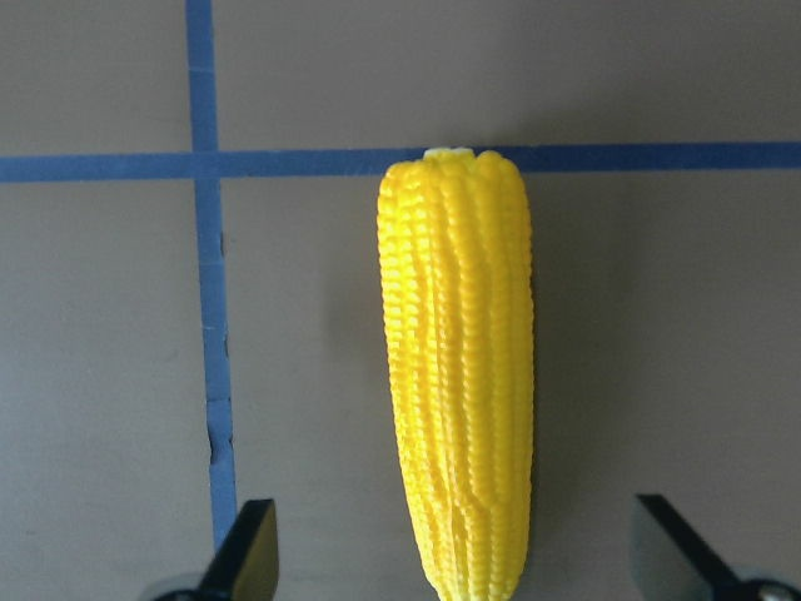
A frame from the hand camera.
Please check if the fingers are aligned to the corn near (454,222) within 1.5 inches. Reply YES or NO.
NO.

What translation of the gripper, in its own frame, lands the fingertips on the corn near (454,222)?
0.1 inches to the right / 3.2 inches up / 1.1 inches forward.

